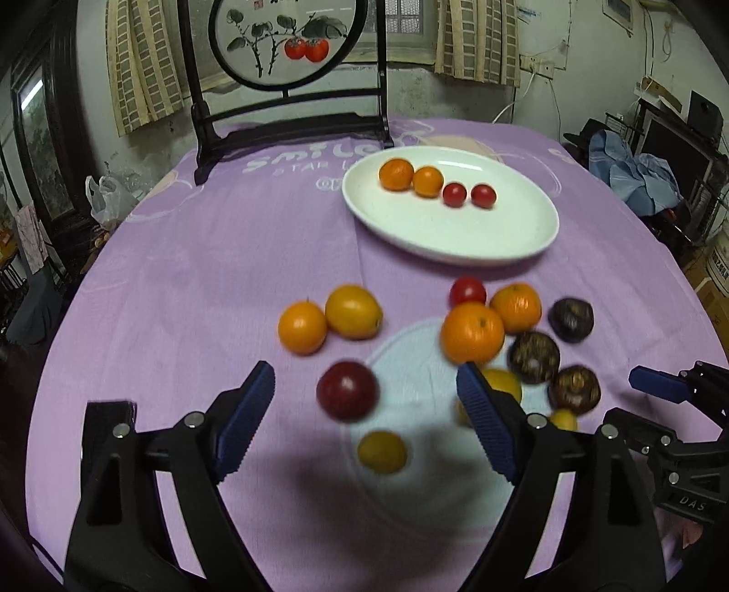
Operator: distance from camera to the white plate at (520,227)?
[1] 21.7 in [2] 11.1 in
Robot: [2]
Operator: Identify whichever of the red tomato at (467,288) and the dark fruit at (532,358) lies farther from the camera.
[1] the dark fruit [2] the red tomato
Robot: [2]
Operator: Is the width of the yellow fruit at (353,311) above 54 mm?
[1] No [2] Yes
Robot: [1]
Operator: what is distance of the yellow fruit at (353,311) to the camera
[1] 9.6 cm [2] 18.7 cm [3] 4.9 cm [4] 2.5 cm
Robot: [2]
